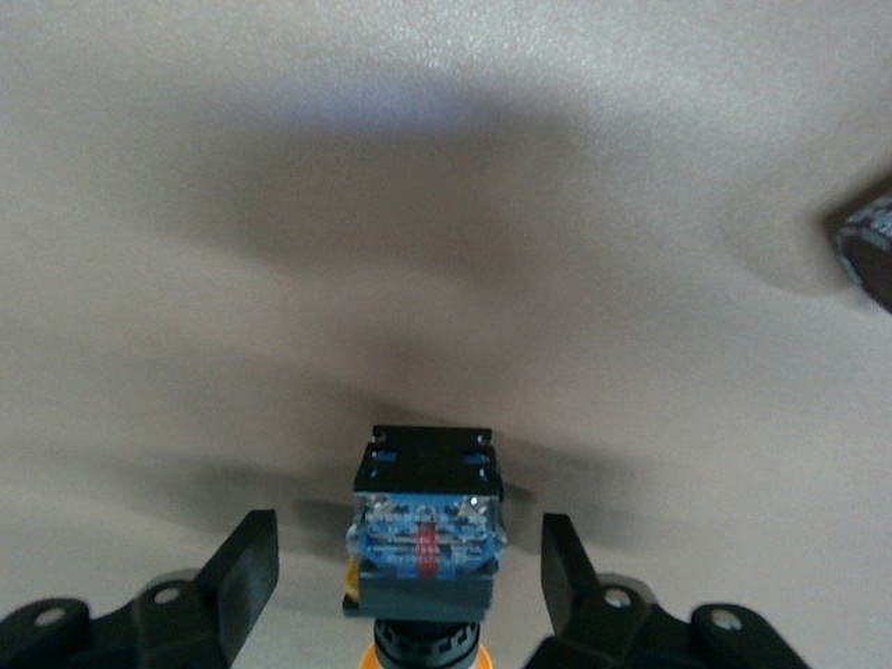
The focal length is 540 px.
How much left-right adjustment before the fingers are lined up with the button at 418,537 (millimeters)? Right: 3 millimetres
